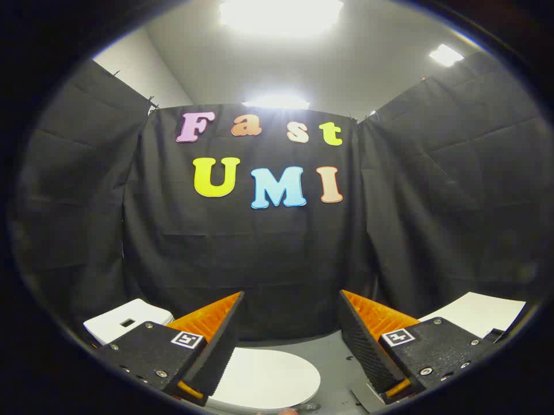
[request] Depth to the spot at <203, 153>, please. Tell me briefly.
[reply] Looks like 1.24 m.
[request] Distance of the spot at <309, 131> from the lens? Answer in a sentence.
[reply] The depth is 1.42 m.
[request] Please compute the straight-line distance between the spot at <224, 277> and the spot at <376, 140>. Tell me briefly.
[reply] Best guess: 1.56 m.
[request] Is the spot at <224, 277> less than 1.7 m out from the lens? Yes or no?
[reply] Yes
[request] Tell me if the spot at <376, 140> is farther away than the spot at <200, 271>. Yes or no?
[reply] Yes
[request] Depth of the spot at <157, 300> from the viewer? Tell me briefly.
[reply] Roughly 0.93 m from the viewpoint.
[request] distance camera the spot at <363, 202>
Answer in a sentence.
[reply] It's roughly 1.26 m from the lens.
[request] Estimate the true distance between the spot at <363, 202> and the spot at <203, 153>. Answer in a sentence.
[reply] I'd say 1.22 m.
